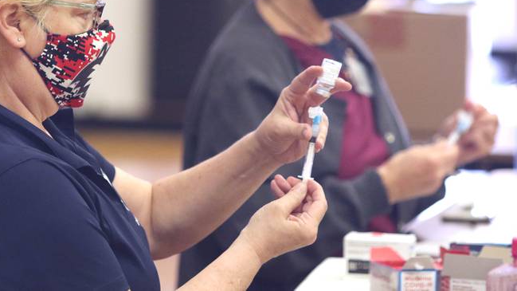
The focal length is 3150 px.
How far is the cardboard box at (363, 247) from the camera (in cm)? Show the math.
Edge pixels: (342, 250), (414, 253)
Physical size: about 9.4 cm
Apparent size = sqrt((414 - 342)^2 + (253 - 250)^2) = 72 px
Depth = focal length * physical size / apparent size = 3150 * 9.4 / 72 = 411.2 cm
